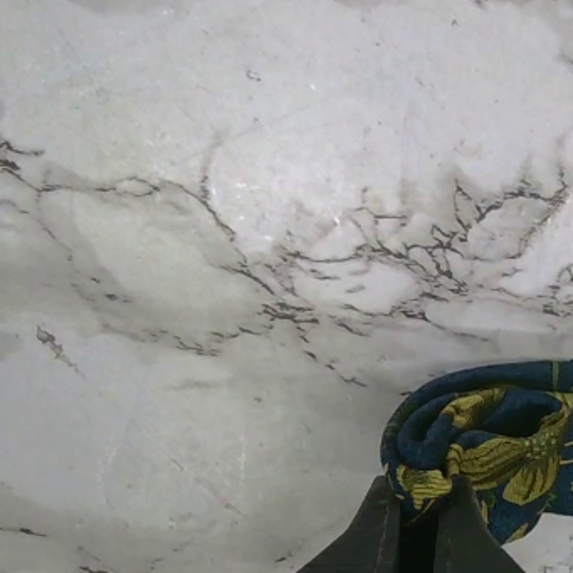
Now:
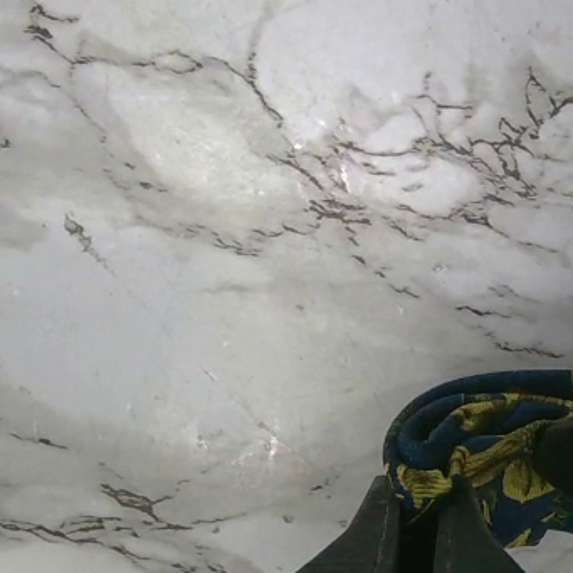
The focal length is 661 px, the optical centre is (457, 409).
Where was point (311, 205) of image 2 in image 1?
[264, 309]
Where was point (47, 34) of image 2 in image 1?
[15, 166]
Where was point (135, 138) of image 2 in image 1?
[99, 255]
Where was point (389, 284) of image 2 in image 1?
[338, 375]
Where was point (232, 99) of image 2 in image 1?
[188, 218]
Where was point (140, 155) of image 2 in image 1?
[105, 270]
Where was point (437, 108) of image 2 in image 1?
[375, 218]
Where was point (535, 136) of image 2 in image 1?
[464, 240]
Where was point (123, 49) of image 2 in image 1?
[86, 177]
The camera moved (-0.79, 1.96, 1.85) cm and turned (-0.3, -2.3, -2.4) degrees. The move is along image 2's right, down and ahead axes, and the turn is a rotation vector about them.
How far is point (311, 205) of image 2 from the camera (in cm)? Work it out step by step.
Match in image 1: (264, 309)
Lens distortion: small
Without the rotation = (264, 309) rotated by (0.3, 2.3, 2.4) degrees = (297, 299)
Parallax in y = 299 − 205 = 94 px
Pixels from centre = 299 − 409 = -110 px
Depth = (focal length × move down − pixels from centre × move ahead) / parallax = (661 × 1.96 − (-110) × 1.85) / 94 = (1295.56 − (-203.5)) / 94 = 1499.06 / 94 = 15.9 cm
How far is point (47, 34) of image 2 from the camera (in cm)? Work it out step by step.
Match in image 1: (15, 166)
Lens distortion: too large to triangulate
Depth by eye ≈ 14.9 cm
